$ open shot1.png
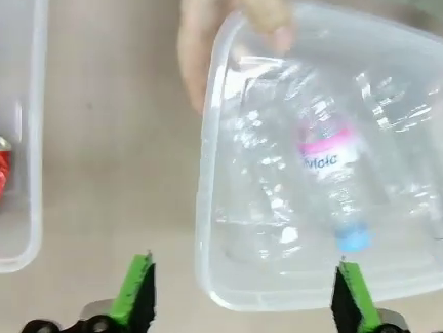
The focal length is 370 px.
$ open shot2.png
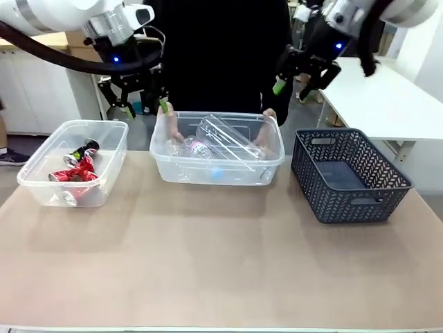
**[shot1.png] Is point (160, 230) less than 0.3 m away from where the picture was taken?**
no

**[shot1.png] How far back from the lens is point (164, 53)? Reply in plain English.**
Measured from the camera, point (164, 53) is 0.383 m away.

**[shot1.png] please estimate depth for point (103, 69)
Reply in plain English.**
The camera is separated from point (103, 69) by 0.371 m.

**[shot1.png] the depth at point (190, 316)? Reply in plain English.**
The camera sees point (190, 316) at a depth of 0.444 m.

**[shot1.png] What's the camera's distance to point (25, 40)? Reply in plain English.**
Point (25, 40) is at a depth of 0.347 m.

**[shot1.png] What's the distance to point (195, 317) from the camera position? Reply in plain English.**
From where the picture was taken, point (195, 317) is about 0.446 m away.

